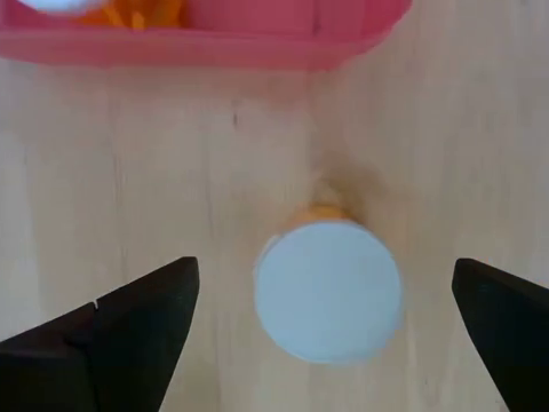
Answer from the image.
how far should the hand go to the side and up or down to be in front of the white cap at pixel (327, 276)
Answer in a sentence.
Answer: Shift 5 mm to the right and 3 mm down.
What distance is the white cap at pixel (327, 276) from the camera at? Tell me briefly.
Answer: 113 mm or so.
